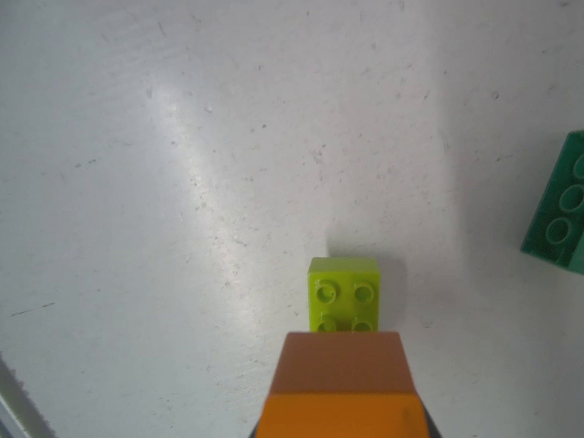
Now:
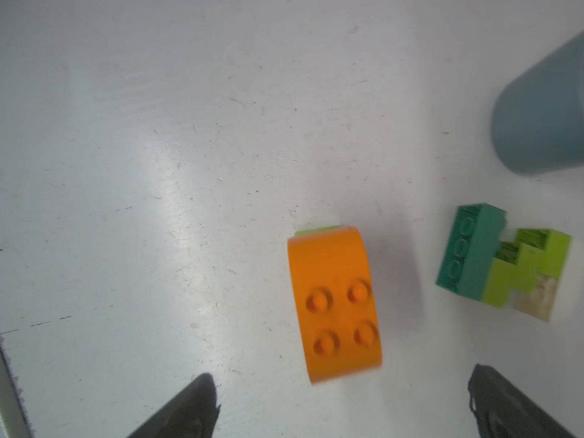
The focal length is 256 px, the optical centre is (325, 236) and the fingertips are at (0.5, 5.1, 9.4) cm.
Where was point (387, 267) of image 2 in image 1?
[450, 230]
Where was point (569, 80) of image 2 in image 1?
out of view
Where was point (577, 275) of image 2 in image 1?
out of view
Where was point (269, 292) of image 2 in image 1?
[292, 267]
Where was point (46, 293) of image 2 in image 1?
[18, 277]
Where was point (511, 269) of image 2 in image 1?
out of view
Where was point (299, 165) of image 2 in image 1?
[325, 80]
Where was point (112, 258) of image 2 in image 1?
[86, 230]
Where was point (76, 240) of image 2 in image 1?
[35, 209]
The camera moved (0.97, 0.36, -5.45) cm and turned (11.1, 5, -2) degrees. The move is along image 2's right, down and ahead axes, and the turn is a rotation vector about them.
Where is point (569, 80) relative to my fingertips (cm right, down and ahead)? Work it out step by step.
Same point in image 1: out of view, so can't triangulate
Depth by eye ≈ 13.5 cm
Right of the camera ≈ 12.9 cm
Down from the camera ≈ -7.7 cm
From the fingertips = (right, down, depth) − fingertips = (12.9, -7.7, 13.5) − (0.5, 5.1, 9.4) = (12.4, -12.8, 4.1) cm
Is that point where the fingertips would close? no
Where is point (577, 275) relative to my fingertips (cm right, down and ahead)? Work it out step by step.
Same point in image 1: out of view, so can't triangulate
Depth by eye ≈ 22.4 cm
Right of the camera ≈ 22.1 cm
Down from the camera ≈ 3.1 cm
From the fingertips = (right, down, depth) − fingertips = (22.1, 3.1, 22.4) − (0.5, 5.1, 9.4) = (21.6, -2.0, 13.0) cm
Is that point where the fingertips would close? no
